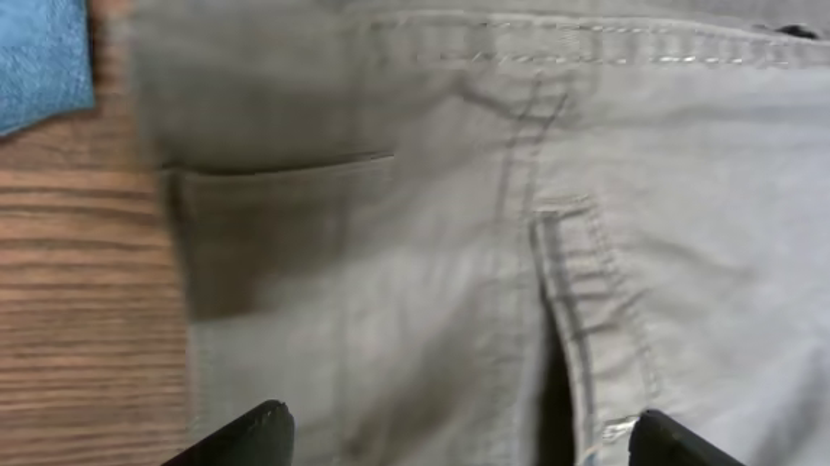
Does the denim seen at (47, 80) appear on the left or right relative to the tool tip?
Left
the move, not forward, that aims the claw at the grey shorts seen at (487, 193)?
0.8cm to the right and 2.3cm up
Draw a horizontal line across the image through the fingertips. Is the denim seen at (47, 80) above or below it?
Above
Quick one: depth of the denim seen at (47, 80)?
11.6cm
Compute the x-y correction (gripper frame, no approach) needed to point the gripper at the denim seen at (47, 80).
10.4cm to the left and 6.2cm up
